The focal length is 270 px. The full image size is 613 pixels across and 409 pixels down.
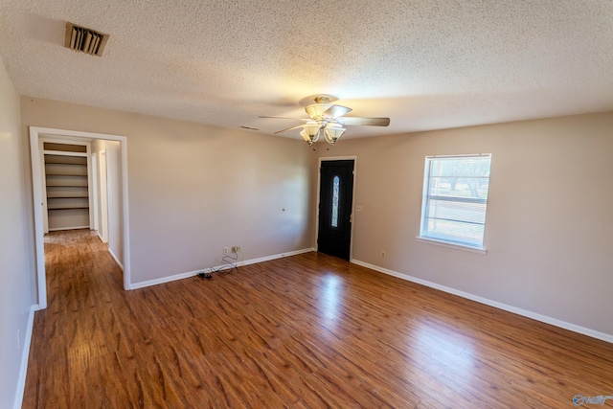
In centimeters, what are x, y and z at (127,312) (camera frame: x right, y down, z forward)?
(-211, 128, 315)

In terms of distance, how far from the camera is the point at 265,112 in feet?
10.9

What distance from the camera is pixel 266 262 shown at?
16.9 feet

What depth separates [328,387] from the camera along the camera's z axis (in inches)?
83.4

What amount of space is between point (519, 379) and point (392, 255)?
2.48 metres

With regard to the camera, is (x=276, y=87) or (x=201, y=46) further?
(x=276, y=87)

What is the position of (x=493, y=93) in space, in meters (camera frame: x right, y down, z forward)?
(1.67, -0.99, 2.38)

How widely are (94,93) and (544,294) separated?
559 centimetres

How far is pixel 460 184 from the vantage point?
395 centimetres

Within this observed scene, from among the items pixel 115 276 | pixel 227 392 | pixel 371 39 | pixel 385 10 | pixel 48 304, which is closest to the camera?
pixel 385 10

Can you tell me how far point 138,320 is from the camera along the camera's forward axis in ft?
9.81

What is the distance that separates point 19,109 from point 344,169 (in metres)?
4.63

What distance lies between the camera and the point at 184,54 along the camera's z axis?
1.82 meters

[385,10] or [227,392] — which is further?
[227,392]

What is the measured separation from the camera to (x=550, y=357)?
2.57 metres

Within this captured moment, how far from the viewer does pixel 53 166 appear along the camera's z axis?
720 cm

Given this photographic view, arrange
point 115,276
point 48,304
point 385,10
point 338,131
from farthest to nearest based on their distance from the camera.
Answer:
point 115,276, point 48,304, point 338,131, point 385,10

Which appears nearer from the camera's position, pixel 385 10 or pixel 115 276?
pixel 385 10

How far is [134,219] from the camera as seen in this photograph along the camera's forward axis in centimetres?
373

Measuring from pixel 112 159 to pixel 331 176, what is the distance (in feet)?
13.3

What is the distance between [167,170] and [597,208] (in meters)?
5.36

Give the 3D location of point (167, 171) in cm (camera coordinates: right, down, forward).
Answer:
(-206, -48, 394)

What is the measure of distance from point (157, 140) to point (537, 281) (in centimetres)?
534
